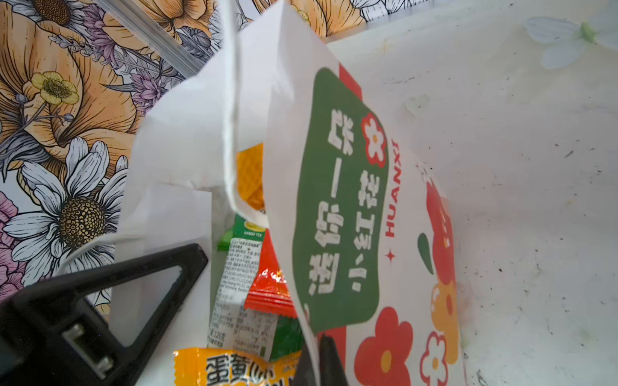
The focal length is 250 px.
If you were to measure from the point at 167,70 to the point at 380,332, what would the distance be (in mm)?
806

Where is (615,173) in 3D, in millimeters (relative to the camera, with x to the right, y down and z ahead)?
(294, -18, 233)

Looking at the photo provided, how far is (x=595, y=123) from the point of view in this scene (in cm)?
25.4

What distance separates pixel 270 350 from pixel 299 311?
3.02 inches

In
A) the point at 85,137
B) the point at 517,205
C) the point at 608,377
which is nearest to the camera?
the point at 608,377

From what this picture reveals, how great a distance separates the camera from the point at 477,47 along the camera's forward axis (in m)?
0.353

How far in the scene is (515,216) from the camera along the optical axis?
0.261 m

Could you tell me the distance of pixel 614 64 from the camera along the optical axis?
264 millimetres

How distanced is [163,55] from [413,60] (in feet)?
2.051

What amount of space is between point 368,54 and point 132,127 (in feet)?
1.856

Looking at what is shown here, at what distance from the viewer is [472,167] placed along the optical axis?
30.0cm

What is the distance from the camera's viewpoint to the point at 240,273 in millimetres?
159

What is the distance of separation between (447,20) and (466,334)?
41.5cm

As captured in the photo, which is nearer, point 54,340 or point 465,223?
point 54,340

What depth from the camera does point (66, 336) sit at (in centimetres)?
11.4

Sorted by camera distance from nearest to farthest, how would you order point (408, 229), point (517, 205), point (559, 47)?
point (408, 229) → point (517, 205) → point (559, 47)

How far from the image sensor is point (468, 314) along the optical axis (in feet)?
0.827

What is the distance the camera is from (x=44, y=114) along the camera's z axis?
1.702 ft

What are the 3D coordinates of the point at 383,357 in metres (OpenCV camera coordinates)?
(0.034, 0.071, 0.111)

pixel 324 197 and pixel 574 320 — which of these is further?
pixel 574 320

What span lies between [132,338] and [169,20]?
711 millimetres

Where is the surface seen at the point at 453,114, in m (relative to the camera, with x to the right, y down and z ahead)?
(0.194, -0.097, 0.336)

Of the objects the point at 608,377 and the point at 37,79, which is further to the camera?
the point at 37,79
